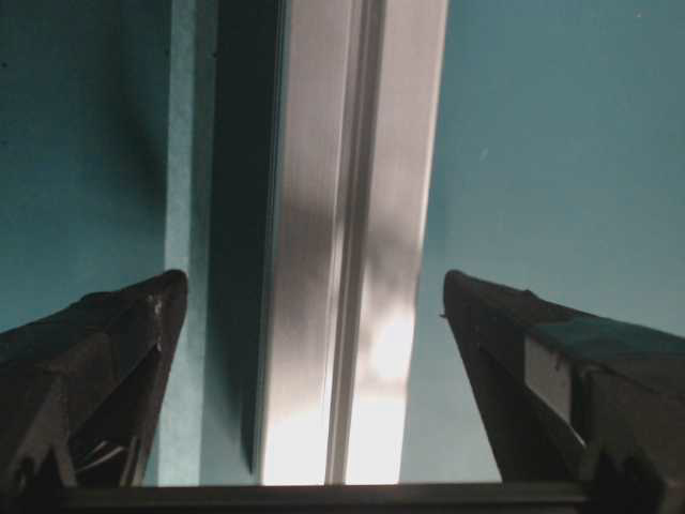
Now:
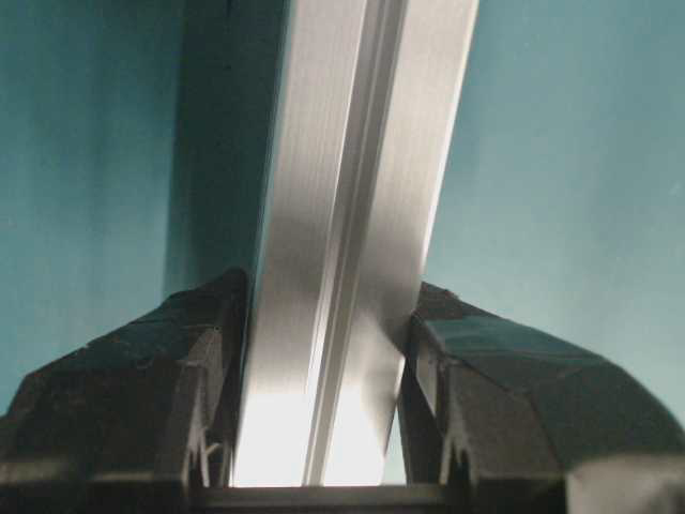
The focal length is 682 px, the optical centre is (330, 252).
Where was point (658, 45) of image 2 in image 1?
out of view
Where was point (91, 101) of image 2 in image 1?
out of view
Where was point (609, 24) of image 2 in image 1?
out of view
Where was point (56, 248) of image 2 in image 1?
out of view
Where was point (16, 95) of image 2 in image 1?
out of view
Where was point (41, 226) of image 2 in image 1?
out of view
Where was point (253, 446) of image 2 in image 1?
out of view
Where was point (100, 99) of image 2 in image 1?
out of view
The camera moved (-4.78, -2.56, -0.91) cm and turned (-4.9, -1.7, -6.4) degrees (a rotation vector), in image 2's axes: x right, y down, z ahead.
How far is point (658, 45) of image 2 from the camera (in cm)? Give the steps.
In image 1: out of view, so can't triangulate
Depth ≈ 18.1 cm
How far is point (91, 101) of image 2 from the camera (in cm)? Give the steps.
In image 1: out of view, so can't triangulate
Depth ≈ 18.0 cm
